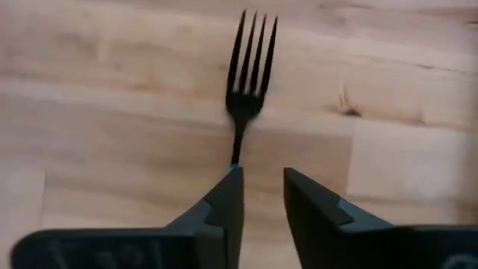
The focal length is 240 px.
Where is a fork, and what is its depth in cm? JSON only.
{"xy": [244, 99], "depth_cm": 13.6}
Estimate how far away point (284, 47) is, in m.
0.137
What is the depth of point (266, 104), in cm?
13.7
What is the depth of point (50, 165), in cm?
13.4
